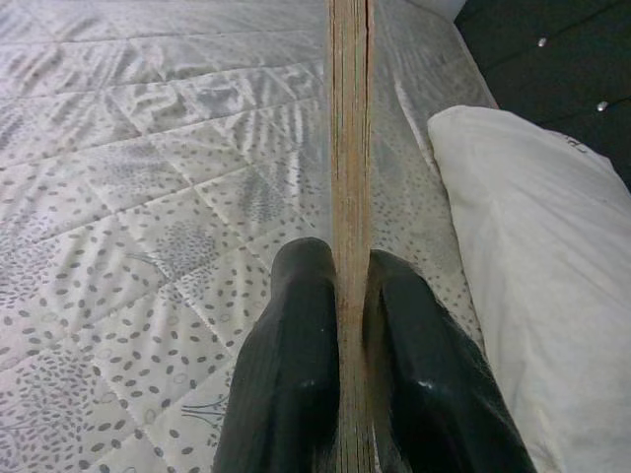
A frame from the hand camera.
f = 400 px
- more distant: the spot at [385, 182] or the spot at [275, 218]: spot at [385, 182]
- the spot at [398, 164] z-depth (centimetres): 69.9
- camera-to-spot at [482, 148] distance (centimetres): 65.0
- the spot at [307, 84] observed depth (centimetres): 72.4
